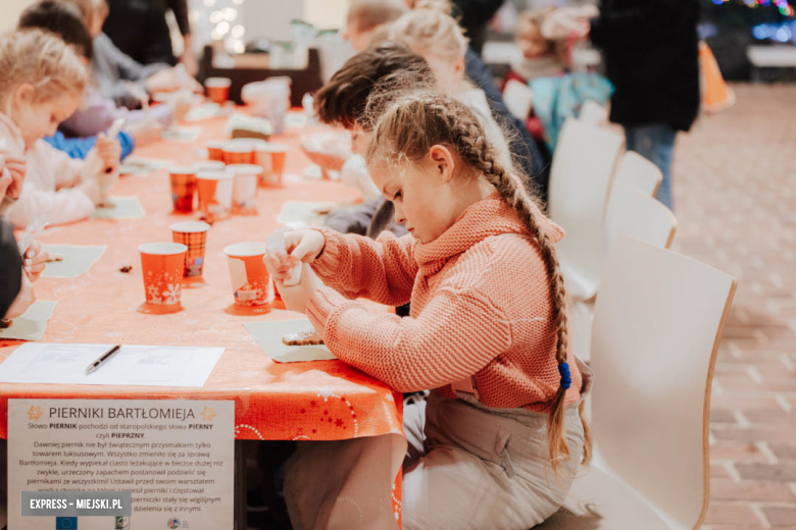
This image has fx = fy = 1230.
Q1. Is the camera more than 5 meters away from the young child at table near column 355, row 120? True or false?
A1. false

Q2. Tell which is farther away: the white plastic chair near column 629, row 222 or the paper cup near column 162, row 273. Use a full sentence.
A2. Of the white plastic chair near column 629, row 222 and the paper cup near column 162, row 273, the more remote from the camera is the white plastic chair.

